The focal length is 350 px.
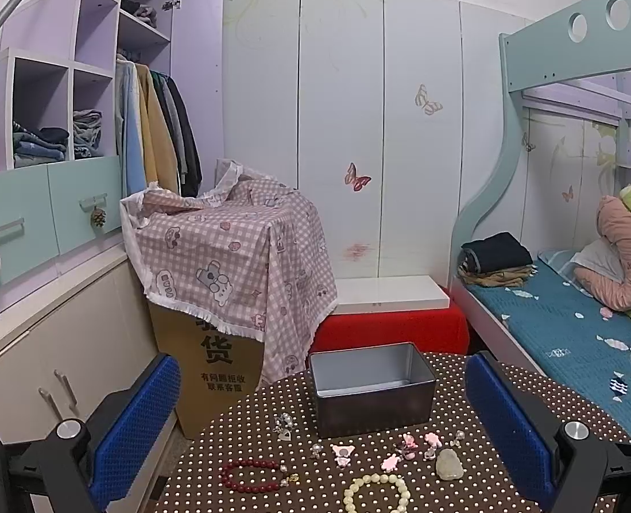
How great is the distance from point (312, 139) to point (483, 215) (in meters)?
0.941

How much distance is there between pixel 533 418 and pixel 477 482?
0.324m

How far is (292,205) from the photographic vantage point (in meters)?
1.320

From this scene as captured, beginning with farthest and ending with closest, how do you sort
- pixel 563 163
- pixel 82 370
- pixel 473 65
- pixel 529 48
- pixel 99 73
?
pixel 563 163
pixel 473 65
pixel 529 48
pixel 99 73
pixel 82 370

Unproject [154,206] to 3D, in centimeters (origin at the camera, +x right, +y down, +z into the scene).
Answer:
(-50.9, -15.7, 103.3)

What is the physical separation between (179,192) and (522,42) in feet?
5.475

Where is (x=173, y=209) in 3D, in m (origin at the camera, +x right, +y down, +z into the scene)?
(-0.476, -0.156, 1.122)

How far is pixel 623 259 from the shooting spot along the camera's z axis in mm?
1127

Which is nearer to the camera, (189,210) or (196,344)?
(196,344)

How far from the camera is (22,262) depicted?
617 mm

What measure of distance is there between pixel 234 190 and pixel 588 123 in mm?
1995

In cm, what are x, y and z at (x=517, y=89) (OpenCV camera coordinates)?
(97.7, -81.4, 138.9)

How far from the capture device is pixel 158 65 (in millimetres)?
1394

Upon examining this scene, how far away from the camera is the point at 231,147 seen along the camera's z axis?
1607 mm

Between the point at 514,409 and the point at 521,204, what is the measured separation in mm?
1929

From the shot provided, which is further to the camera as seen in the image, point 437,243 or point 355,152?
point 437,243

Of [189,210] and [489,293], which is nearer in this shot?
[189,210]

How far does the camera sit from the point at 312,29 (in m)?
1.445

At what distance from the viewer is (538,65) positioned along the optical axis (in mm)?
1156

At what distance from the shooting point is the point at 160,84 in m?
1.217

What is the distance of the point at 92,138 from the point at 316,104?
39.47 inches

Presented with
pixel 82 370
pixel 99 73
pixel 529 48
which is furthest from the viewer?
pixel 529 48

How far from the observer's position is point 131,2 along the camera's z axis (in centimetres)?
102.0
